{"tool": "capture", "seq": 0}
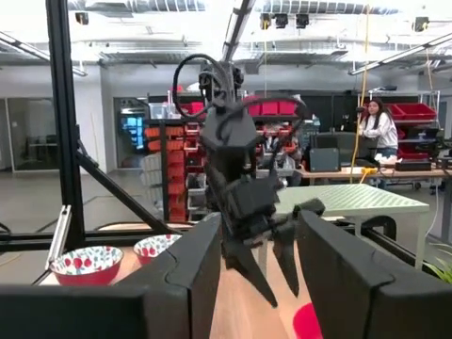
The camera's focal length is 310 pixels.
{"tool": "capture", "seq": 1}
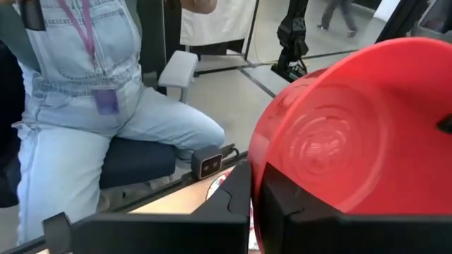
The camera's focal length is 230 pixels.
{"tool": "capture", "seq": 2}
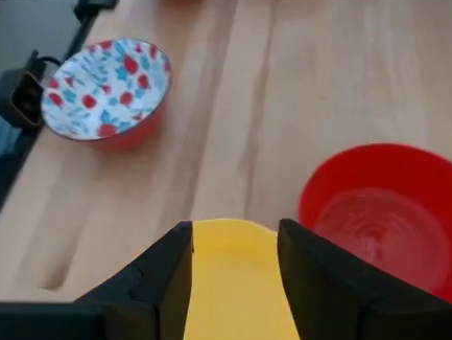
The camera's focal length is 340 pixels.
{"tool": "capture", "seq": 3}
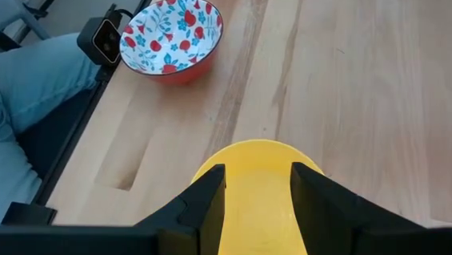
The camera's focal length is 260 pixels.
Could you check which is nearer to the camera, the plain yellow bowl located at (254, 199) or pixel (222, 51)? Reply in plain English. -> Of the plain yellow bowl located at (254, 199) and pixel (222, 51), the one in front from the camera's view is the plain yellow bowl located at (254, 199).
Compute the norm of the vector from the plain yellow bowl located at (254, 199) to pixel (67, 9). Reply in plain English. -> The straight-line distance between the plain yellow bowl located at (254, 199) and pixel (67, 9) is 2.42 meters.
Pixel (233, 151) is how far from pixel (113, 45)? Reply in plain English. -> Taking depth into account, pixel (113, 45) and pixel (233, 151) are 0.23 meters apart.
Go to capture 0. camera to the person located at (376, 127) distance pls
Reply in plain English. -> The distance from the camera to the person located at (376, 127) comes out to 3.10 meters.
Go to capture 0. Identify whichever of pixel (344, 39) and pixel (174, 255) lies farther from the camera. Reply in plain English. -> Between pixel (344, 39) and pixel (174, 255), the one lying at greater depth is pixel (344, 39).
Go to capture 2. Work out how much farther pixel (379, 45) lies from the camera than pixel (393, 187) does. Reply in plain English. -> Relative to the camera, pixel (379, 45) is deeper than pixel (393, 187) by 0.09 meters.
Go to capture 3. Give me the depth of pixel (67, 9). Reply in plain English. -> The z-distance from the camera to pixel (67, 9) is 2.04 meters.
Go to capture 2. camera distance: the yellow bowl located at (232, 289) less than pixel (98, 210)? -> Yes.
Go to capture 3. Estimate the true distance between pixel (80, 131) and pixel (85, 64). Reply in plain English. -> The distance separating pixel (80, 131) and pixel (85, 64) is roughly 0.46 meters.
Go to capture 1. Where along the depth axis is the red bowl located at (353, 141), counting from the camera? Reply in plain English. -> The depth of the red bowl located at (353, 141) is 0.14 meters.
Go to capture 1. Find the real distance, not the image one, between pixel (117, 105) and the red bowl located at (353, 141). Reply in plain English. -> Measured point to point, pixel (117, 105) and the red bowl located at (353, 141) are 0.67 meters apart.
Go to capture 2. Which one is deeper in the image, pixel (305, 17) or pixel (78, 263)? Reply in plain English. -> Between pixel (78, 263) and pixel (305, 17), the greater distance from the camera belongs to pixel (305, 17).
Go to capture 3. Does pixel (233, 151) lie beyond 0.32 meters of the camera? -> No.
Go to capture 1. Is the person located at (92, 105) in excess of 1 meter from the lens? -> No.
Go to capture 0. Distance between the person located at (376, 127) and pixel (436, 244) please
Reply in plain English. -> Measured in 3D, the distance from the person located at (376, 127) to pixel (436, 244) is 1.23 meters.
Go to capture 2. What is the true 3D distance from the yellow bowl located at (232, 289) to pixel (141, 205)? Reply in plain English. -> From the yellow bowl located at (232, 289) to pixel (141, 205) it is 0.11 meters.
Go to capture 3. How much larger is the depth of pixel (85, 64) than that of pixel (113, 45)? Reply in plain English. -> Behind pixel (113, 45), at a greater camera distance, sits pixel (85, 64), by 0.35 meters.
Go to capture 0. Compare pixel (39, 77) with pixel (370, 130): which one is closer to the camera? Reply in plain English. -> From the camera's viewpoint, the closer of pixel (39, 77) and pixel (370, 130) is pixel (370, 130).
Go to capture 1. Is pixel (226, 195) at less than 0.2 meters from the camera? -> Yes.
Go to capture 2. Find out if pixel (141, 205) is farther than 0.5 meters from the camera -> No.
